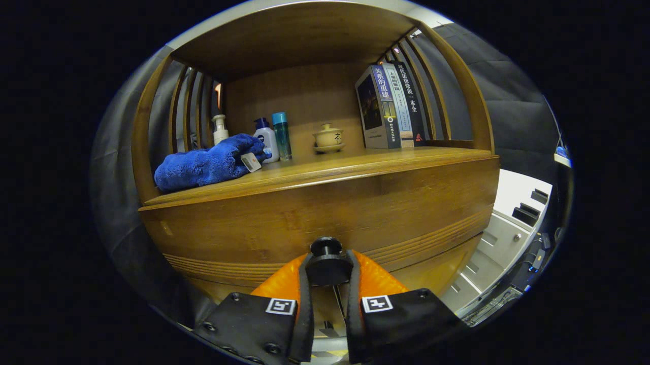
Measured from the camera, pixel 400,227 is sixteen centimetres away.
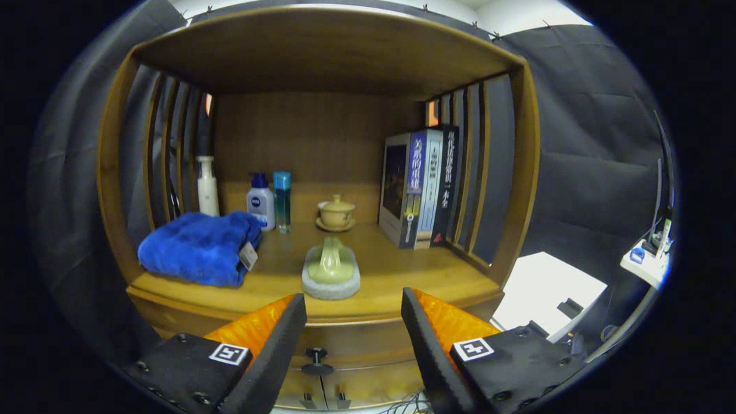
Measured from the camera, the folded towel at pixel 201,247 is twenty-four centimetres away.
